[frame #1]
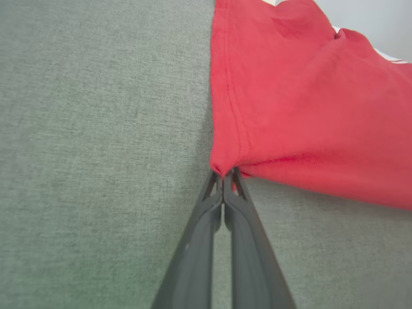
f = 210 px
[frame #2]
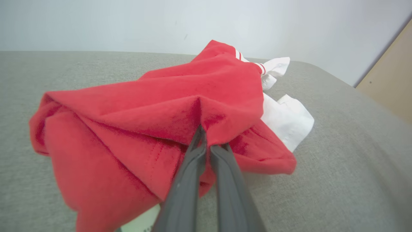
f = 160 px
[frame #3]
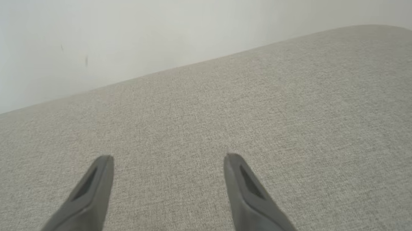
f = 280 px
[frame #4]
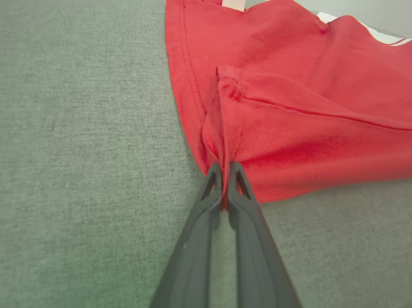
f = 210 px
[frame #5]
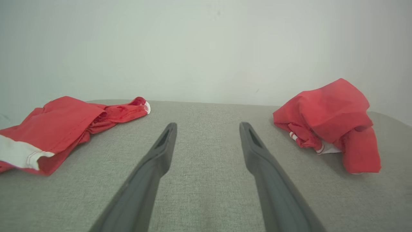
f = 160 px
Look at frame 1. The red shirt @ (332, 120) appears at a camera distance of 7.5 inches.
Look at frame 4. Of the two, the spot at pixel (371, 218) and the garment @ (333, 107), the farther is the garment @ (333, 107).
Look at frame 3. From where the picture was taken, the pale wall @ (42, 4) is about 18.3 inches away.
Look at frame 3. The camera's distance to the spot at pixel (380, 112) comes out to 8.6 inches.
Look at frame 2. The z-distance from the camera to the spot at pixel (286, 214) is 5.3 inches.
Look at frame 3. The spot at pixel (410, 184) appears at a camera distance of 6.2 inches.
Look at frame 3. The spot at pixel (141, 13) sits 19.7 inches from the camera.
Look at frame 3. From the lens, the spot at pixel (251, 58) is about 14.0 inches away.
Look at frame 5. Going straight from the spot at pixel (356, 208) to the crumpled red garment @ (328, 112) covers 5.6 inches.
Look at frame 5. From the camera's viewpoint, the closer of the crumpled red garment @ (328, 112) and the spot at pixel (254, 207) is the spot at pixel (254, 207).
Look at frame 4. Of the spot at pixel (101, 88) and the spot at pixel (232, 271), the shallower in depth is the spot at pixel (232, 271).
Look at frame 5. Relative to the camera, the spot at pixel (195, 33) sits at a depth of 20.2 inches.
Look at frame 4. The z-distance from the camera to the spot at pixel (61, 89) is 5.3 inches.
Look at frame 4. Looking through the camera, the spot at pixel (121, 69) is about 6.0 inches away.
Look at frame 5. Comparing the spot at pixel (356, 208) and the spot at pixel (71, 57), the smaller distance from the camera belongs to the spot at pixel (356, 208).
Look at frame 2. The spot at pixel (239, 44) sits 22.7 inches from the camera.
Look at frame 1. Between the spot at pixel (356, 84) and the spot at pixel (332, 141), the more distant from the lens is the spot at pixel (356, 84).
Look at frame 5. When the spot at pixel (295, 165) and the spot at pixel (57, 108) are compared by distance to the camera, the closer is the spot at pixel (295, 165).
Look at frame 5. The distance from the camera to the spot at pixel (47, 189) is 7.5 inches.
